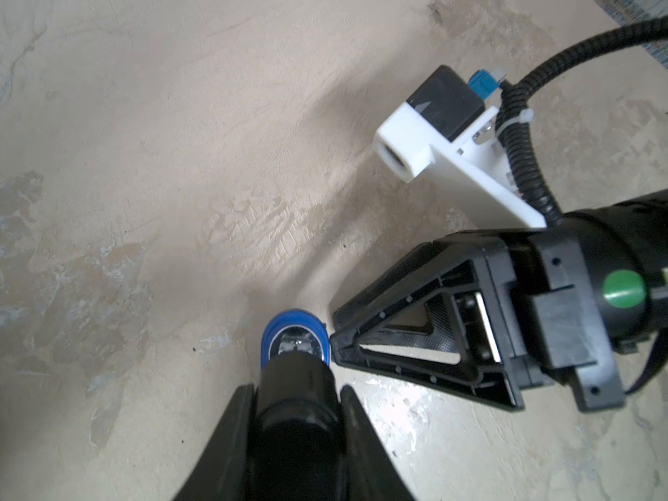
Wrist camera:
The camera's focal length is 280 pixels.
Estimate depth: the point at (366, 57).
238mm, roughly.
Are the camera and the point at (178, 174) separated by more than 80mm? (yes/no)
yes
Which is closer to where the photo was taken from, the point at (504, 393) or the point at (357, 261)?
Should be the point at (504, 393).
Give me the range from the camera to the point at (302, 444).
70mm or so.
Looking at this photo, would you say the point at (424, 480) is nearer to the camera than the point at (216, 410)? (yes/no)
no
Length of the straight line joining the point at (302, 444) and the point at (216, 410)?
Around 131mm.
